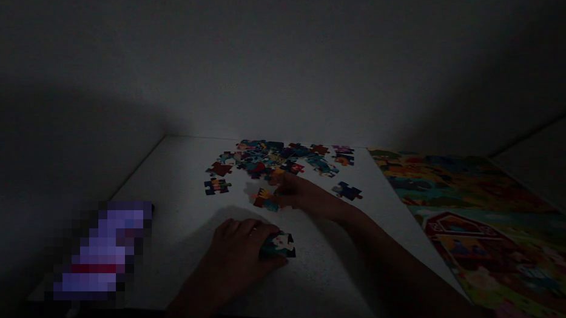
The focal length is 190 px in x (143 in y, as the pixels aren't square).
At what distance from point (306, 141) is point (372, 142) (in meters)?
0.186

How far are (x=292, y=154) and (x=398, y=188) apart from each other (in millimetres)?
252

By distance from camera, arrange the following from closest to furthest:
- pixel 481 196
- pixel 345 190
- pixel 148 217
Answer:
pixel 148 217 < pixel 345 190 < pixel 481 196

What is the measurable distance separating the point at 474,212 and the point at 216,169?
1.767 feet

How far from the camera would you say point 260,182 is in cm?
40.1

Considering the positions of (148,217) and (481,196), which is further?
(481,196)

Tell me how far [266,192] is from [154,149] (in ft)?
1.106

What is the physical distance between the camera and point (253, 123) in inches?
21.38

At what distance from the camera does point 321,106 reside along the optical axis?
572 millimetres

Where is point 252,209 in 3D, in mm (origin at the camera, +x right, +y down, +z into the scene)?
(-56, 123, 335)

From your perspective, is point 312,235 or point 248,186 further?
point 248,186

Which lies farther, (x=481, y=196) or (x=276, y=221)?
(x=481, y=196)

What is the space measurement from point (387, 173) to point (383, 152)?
0.110 metres

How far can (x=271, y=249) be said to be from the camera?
27.7 centimetres

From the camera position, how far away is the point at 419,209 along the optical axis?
0.412m

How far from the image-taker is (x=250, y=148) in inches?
19.43

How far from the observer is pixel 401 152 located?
587 mm

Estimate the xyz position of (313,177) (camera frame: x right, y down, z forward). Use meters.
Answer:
(0.065, 0.056, 0.438)

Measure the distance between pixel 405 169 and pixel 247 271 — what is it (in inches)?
18.75

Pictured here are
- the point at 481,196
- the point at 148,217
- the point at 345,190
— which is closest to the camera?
the point at 148,217

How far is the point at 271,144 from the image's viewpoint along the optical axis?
0.521 m

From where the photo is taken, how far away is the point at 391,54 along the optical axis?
614 mm

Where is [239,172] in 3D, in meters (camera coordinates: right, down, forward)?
(-0.099, 0.041, 0.416)
